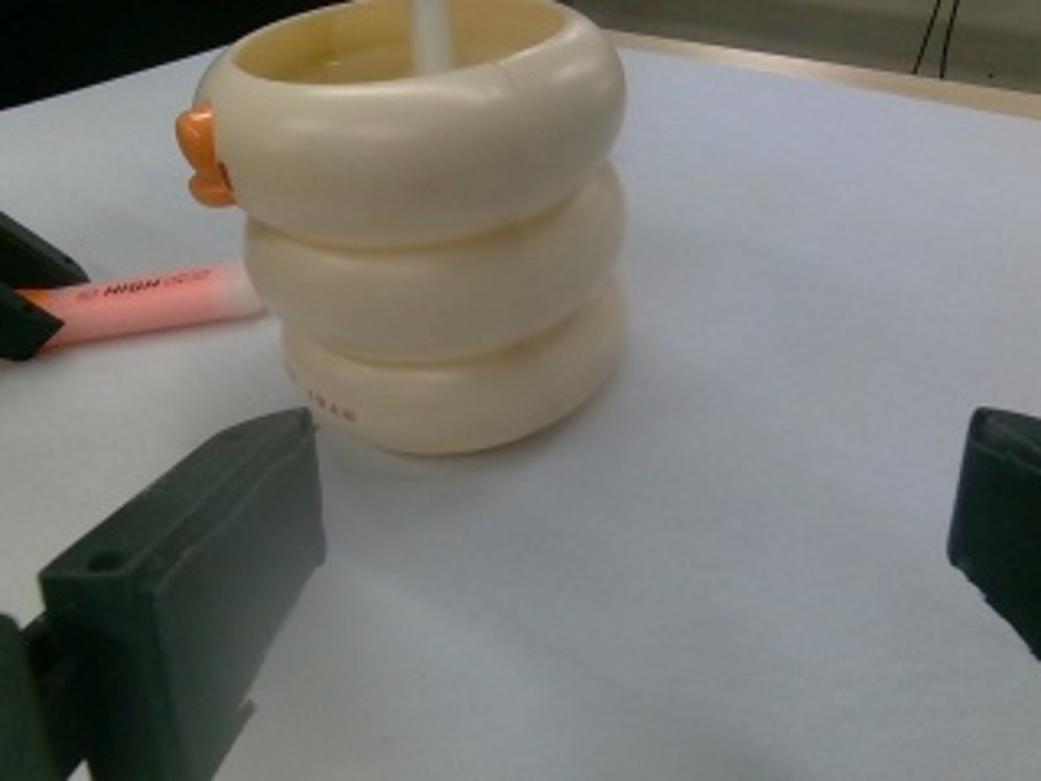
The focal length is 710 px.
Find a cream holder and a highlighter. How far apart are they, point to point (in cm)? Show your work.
Cream holder: at (427, 193), depth ≈ 14.0 cm
Highlighter: at (187, 297), depth ≈ 24.2 cm
Gap in the image plane ≈ 10.4 cm
Depth gap = 24.2 − 14.0 = 10.2 cm
Total distance = √(gap in the image plane² + depth gap²) = √(10.4² + 10.2²) = 14.6 cm
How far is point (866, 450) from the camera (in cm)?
18.9
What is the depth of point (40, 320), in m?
0.23
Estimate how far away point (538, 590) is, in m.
0.16
